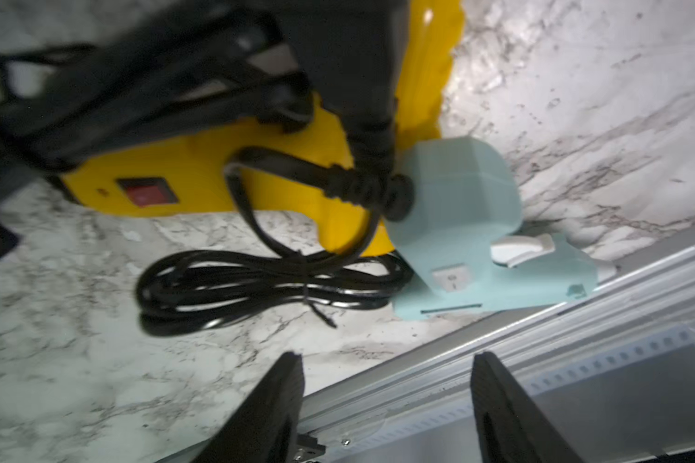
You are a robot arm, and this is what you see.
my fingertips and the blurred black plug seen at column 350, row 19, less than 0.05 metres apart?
no

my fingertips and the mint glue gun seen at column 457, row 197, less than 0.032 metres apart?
no

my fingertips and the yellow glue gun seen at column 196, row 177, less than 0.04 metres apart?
no

